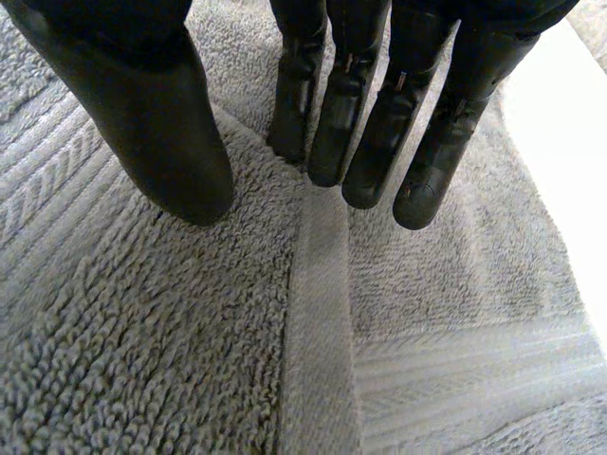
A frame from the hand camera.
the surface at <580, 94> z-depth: 43.7 cm.
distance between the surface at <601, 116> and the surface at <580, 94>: 3.4 cm.
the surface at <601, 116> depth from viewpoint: 42.9 cm.
